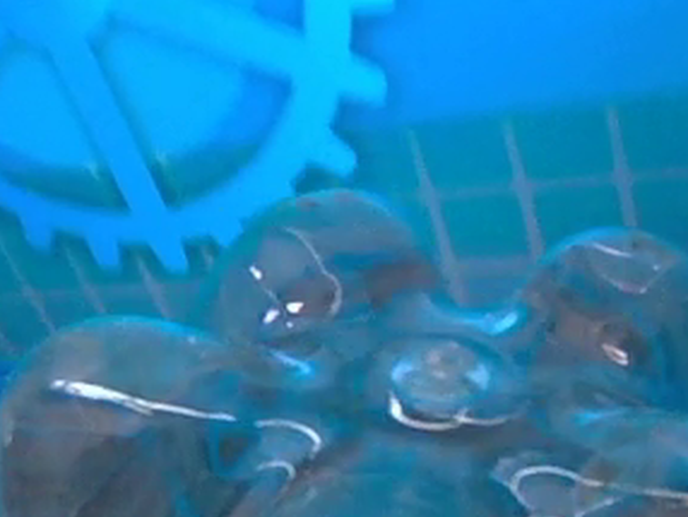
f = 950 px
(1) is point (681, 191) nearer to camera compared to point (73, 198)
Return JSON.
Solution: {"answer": true}
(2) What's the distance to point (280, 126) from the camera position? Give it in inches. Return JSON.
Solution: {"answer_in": 14.7}
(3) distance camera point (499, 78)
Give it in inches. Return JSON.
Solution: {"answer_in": 12.9}
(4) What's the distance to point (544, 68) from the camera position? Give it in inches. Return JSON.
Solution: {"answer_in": 12.6}
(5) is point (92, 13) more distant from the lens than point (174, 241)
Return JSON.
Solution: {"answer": false}
